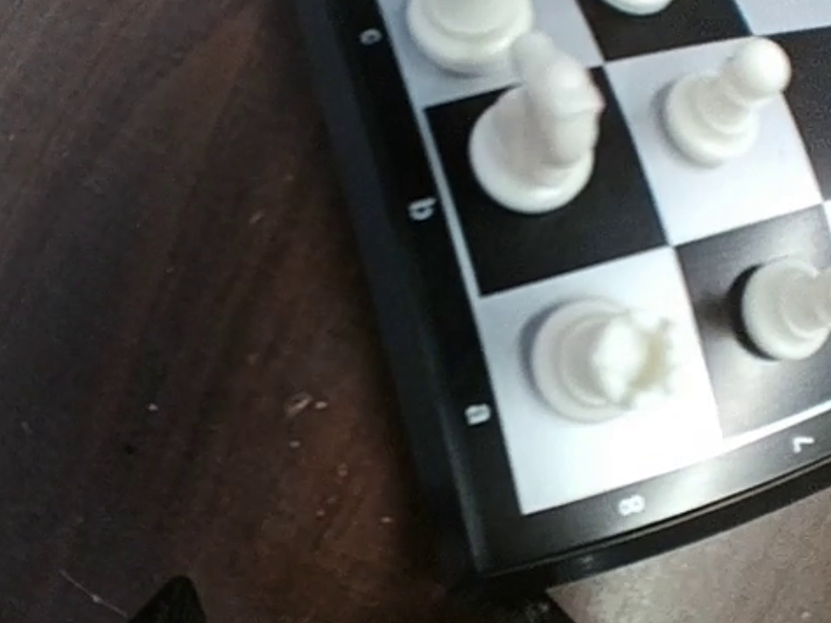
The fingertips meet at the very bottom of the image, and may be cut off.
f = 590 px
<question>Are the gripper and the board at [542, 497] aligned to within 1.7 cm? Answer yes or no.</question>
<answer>no</answer>
